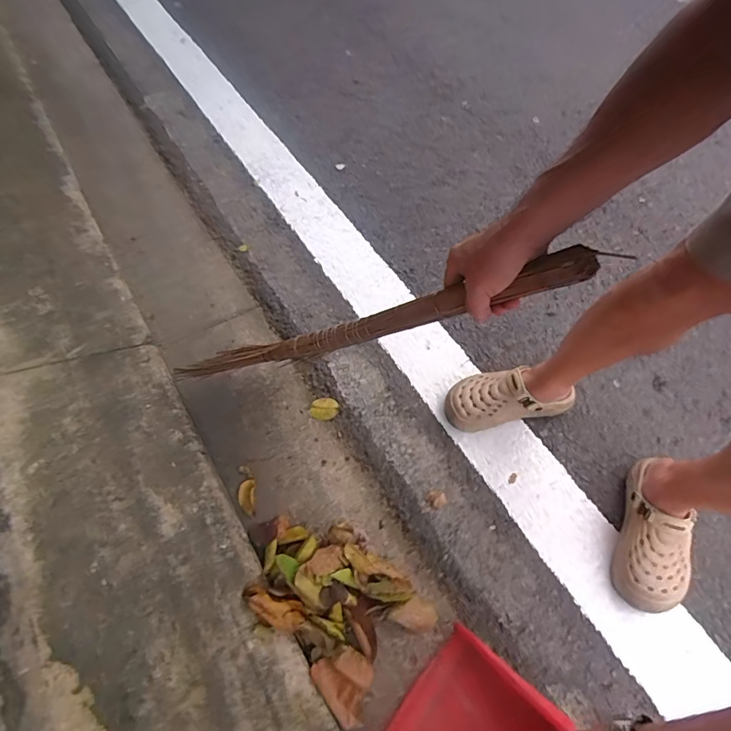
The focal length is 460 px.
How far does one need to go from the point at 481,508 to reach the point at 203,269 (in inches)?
33.90

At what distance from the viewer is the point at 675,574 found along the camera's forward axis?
2.469ft

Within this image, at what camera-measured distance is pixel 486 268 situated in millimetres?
457

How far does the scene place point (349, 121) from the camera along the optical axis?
1448mm

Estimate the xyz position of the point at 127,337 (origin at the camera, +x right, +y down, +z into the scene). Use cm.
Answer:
(-51.4, -6.1, 98.5)

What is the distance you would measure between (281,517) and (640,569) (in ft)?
2.054

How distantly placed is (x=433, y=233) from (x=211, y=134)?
77.3 centimetres

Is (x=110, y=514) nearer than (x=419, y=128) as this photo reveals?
Yes

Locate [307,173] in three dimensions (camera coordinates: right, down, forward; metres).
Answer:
(-0.169, -0.560, 1.329)

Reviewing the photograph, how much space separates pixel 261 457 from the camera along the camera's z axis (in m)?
0.919

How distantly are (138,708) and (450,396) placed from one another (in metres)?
0.701

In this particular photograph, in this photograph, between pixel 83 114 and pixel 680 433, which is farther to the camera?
pixel 83 114

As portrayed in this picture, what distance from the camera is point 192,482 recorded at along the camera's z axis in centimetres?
83.8

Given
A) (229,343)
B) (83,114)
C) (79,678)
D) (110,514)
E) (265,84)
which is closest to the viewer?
(79,678)

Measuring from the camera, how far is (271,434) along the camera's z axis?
3.098ft

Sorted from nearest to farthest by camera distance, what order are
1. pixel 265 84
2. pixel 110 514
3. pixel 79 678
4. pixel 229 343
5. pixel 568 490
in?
pixel 79 678, pixel 110 514, pixel 568 490, pixel 229 343, pixel 265 84

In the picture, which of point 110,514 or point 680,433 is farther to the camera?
point 680,433

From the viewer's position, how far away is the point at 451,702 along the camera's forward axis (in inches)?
27.13

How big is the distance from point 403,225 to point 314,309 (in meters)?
0.365

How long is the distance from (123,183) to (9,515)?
3.103ft

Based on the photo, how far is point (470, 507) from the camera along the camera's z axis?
2.836 ft

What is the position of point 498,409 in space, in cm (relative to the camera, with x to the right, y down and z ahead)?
(25.8, 8.6, 88.4)

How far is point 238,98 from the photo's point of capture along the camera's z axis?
1.505 meters
